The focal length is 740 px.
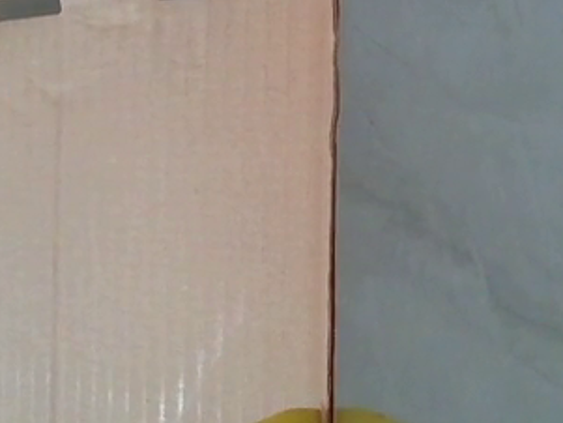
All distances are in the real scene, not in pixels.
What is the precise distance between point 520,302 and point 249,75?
0.415ft

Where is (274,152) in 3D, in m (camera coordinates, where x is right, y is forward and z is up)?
(-0.001, 0.121, 0.010)

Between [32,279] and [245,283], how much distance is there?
1.78 inches

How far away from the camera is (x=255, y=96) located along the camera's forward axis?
0.402 ft

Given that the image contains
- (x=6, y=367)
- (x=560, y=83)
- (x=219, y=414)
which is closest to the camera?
(x=219, y=414)

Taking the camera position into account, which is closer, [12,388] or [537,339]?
[12,388]

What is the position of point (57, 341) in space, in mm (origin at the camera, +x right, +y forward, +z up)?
(-41, 138, -24)

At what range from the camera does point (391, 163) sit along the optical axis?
21.0 cm

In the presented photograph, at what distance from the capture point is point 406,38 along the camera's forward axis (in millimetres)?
216

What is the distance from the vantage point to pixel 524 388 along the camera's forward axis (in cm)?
20.9

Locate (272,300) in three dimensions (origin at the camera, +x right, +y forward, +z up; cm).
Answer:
(-0.1, 12.0, -1.4)

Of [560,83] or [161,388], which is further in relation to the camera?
[560,83]

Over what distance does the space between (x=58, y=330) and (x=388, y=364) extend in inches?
3.84

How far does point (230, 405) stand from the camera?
0.12 metres

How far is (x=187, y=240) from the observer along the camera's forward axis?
127mm

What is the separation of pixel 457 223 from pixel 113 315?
0.373 feet

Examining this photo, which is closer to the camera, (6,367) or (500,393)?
(6,367)

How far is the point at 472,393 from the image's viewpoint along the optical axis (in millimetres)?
206

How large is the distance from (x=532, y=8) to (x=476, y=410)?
12.4 centimetres

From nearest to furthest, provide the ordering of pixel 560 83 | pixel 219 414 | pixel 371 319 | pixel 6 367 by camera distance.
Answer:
pixel 219 414, pixel 6 367, pixel 371 319, pixel 560 83

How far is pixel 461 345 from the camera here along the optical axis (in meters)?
0.21

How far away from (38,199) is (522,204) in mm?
139

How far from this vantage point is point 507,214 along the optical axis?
0.21 meters
